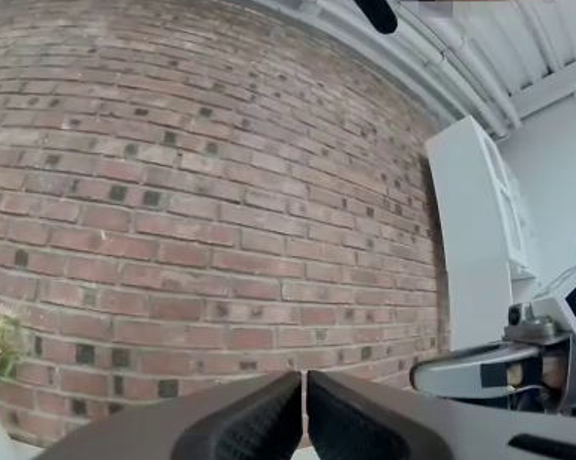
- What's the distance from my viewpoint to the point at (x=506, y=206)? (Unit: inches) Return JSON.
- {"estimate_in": 31.0}
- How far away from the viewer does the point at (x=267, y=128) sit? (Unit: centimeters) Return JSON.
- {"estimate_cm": 72.7}
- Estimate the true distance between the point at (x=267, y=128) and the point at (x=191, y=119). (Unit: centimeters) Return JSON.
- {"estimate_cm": 23.8}
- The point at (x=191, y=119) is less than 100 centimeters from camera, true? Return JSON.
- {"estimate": true}
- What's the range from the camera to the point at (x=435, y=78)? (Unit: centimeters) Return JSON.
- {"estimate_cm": 134.1}
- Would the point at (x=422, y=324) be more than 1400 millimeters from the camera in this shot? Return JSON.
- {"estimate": false}
